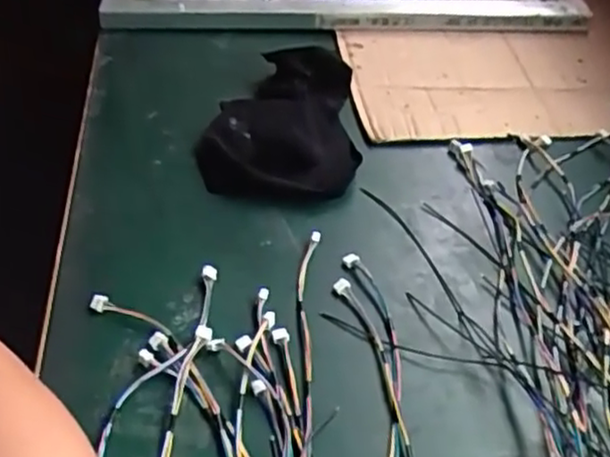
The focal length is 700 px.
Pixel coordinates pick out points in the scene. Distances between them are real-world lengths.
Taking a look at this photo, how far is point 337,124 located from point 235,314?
24.4 cm

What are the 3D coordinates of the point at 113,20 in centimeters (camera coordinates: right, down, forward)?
(-19.5, -21.2, 71.5)

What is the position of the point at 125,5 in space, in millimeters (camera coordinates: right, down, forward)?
(-186, -230, 724)

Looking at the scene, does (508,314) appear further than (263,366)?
Yes

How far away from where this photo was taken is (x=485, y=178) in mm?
585

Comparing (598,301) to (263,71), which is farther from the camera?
(263,71)

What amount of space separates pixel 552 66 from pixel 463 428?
0.436 meters

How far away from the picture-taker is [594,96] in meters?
0.693

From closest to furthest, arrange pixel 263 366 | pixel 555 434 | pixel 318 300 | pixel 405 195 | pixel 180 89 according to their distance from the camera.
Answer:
pixel 555 434
pixel 263 366
pixel 318 300
pixel 405 195
pixel 180 89

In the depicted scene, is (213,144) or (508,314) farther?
(213,144)

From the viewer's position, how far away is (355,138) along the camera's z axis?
626 millimetres

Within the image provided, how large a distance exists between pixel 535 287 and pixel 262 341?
0.198 metres

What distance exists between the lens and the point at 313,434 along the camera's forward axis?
404mm

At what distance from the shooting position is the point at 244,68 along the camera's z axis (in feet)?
2.280

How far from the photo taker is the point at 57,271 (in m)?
0.487

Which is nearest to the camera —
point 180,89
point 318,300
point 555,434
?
point 555,434

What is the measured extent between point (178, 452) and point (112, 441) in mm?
39

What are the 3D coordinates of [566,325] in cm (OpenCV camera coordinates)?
(17.6, 6.5, 47.1)

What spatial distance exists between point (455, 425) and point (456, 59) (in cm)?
42.6

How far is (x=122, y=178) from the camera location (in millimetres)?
568

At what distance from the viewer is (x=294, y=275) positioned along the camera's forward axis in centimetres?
49.4

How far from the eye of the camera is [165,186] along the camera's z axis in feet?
1.862

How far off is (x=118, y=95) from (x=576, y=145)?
1.368ft
